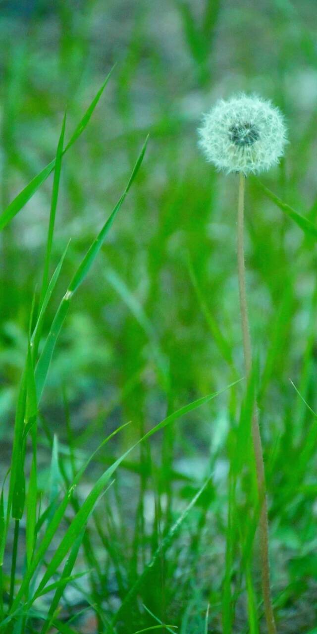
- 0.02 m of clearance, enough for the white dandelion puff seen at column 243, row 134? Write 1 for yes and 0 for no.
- 0
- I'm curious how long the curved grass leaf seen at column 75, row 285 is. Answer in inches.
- It measures roughly 5.5 in.
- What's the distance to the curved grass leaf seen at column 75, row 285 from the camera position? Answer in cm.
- Close to 51.7 cm.
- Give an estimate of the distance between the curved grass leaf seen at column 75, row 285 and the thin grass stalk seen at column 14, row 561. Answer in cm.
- About 13.8 cm.
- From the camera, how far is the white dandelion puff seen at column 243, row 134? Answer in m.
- 0.500 m.
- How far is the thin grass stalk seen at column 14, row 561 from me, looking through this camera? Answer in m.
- That's 0.515 m.
